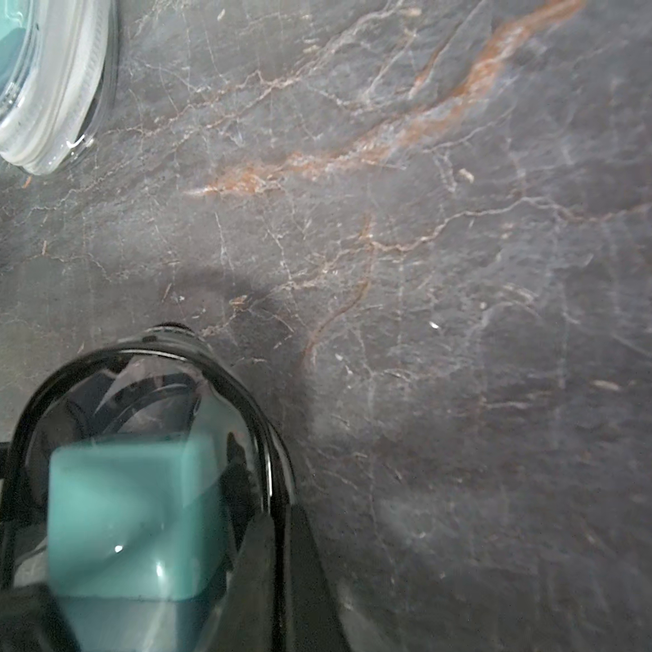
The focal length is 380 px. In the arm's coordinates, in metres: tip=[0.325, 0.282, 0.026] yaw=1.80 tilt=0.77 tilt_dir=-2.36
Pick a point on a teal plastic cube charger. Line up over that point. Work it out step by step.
Teal plastic cube charger: at (139, 513)
Where the gripper would land: (299, 524)
Offset right in the image ≈ -0.025 m
Offset up in the image ≈ 0.008 m
Image right, in the arm's axes = (cos(yaw), sin(yaw)) = (cos(1.80), sin(1.80)) = (-0.227, 0.974)
Image up, in the arm's axes = (-sin(yaw), cos(yaw)) = (-0.974, -0.227)
Move = offset right × image right + offset up × image up = -0.025 × (-0.227, 0.974) + 0.008 × (-0.974, -0.227) = (-0.002, -0.026) m
Target = tip + move = (0.325, 0.282) + (-0.002, -0.026) = (0.323, 0.256) m
Length of the move = √((-0.002)² + (-0.026)²) = 0.026 m
Lined up to begin with (within 0.02 m)? 0.026 ≥ 0.02, so no
